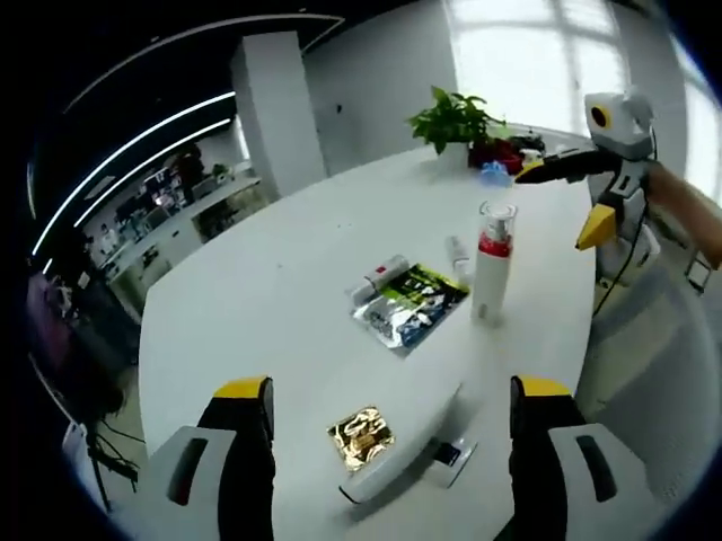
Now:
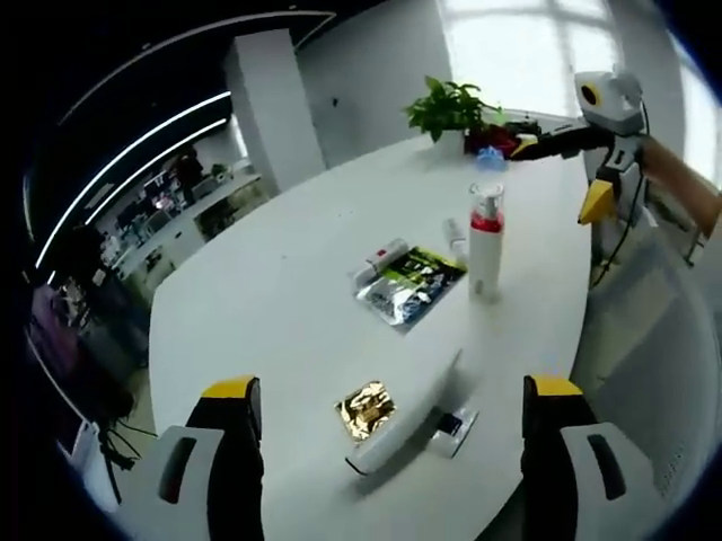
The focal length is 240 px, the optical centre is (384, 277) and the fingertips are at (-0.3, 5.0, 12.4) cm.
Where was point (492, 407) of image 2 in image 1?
[491, 434]
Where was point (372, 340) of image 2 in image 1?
[369, 363]
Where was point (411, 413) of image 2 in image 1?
[409, 444]
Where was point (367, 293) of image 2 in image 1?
[364, 312]
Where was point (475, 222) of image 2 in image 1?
[483, 245]
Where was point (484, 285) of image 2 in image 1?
[488, 309]
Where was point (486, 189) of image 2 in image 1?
[497, 211]
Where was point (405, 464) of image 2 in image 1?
[401, 493]
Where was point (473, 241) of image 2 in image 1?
[479, 265]
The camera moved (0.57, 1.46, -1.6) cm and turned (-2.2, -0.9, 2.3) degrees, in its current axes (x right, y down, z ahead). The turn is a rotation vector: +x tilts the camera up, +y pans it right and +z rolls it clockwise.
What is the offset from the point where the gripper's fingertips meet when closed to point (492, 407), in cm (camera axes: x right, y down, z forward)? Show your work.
Match in image 1: (491, 434)
Lens distortion: too large to triangulate
Depth: about 21.2 cm
Right of the camera: about 11.6 cm
Down from the camera: about 14.0 cm
Offset = (right, down, depth) - fingertips = (11.6, 14.0, 21.2) - (-0.3, 5.0, 12.4) = (11.9, 9.0, 8.8) cm
Between the fingers? no
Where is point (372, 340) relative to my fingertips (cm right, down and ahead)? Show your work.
Match in image 1: (369, 363)
Lens distortion: too large to triangulate
Depth: about 31.6 cm
Right of the camera: about -1.6 cm
Down from the camera: about 8.5 cm
Offset = (right, down, depth) - fingertips = (-1.6, 8.5, 31.6) - (-0.3, 5.0, 12.4) = (-1.3, 3.5, 19.2) cm
Between the fingers? no
